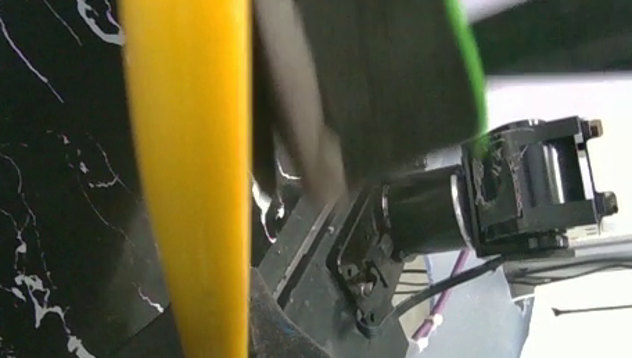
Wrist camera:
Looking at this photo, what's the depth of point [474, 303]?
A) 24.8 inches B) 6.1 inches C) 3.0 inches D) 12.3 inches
A) 24.8 inches
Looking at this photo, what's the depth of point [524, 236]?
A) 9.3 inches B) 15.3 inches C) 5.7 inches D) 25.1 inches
B) 15.3 inches
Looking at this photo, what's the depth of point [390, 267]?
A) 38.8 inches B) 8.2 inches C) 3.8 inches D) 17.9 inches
D) 17.9 inches
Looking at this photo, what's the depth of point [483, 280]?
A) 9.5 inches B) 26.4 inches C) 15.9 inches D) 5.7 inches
B) 26.4 inches
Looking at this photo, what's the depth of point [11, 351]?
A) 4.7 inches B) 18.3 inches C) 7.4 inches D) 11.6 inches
C) 7.4 inches
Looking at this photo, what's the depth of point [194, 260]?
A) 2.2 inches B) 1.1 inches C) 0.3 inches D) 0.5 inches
A) 2.2 inches
